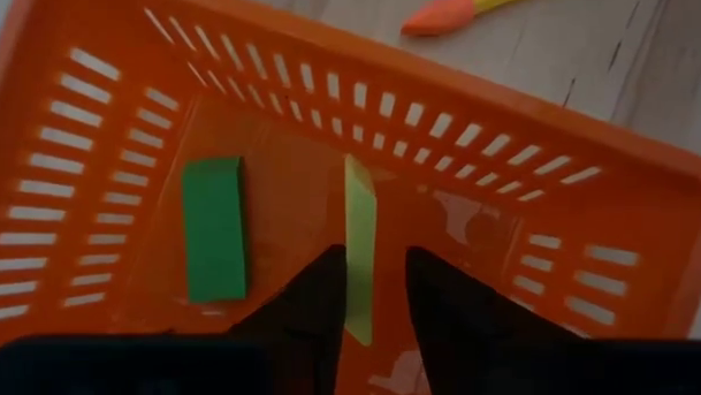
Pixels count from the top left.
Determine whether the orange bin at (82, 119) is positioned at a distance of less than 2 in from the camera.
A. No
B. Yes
A
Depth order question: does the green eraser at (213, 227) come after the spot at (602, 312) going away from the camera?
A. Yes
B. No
A
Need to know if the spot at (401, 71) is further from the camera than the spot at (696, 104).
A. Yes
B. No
B
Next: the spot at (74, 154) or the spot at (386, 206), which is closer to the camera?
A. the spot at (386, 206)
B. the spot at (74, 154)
B
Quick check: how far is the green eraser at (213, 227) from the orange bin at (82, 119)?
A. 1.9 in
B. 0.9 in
A
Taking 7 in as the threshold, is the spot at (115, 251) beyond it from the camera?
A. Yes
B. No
B
